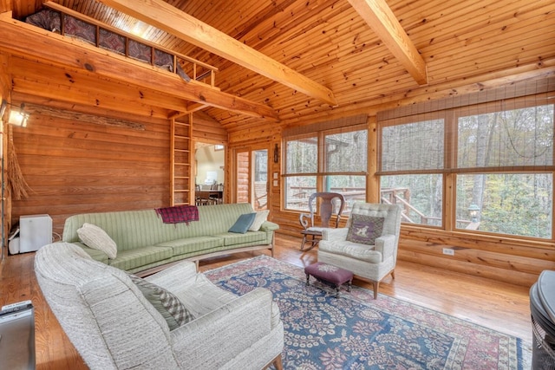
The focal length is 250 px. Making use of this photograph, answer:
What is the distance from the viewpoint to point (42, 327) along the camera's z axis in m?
2.07

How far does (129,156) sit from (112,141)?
0.44m

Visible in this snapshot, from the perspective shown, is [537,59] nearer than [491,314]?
No

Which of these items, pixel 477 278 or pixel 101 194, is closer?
pixel 477 278

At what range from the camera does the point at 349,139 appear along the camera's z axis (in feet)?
15.2

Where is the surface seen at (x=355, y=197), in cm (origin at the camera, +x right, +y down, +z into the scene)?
(146, 23, 465)

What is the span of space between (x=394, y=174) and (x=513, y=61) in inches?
76.4

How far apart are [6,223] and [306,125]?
215 inches

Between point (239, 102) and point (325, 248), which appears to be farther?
point (239, 102)

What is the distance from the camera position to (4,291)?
267 centimetres

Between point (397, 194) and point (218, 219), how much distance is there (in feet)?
9.83

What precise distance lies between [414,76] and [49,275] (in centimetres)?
403

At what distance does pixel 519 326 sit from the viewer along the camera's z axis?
2.12 meters

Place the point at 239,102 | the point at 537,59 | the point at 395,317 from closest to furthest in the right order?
1. the point at 395,317
2. the point at 537,59
3. the point at 239,102

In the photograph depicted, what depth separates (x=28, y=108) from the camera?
170 inches

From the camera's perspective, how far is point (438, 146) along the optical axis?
3627 mm

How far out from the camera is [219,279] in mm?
3051

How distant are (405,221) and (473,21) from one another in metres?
2.73

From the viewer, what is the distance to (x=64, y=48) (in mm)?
2938

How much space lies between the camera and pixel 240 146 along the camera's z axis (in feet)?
22.6

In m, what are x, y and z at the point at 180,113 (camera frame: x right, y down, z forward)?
(-2.27, -1.69, 5.79)

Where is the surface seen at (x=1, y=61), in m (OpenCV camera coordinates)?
(-3.73, -1.67, 3.33)

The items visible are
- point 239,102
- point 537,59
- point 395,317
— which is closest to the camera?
point 395,317
